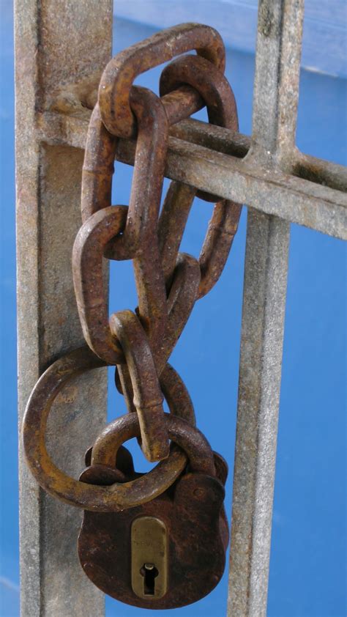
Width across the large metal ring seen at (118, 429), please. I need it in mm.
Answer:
About 91 mm
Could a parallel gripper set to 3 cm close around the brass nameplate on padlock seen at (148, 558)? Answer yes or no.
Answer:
Yes
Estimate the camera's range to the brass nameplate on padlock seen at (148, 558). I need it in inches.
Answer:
About 34.7 in
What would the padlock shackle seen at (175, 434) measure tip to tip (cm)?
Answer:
About 5.4 cm
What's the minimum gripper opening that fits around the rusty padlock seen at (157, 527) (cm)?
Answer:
About 7.1 cm
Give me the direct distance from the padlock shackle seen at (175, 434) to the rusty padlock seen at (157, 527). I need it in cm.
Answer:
About 5.7 cm
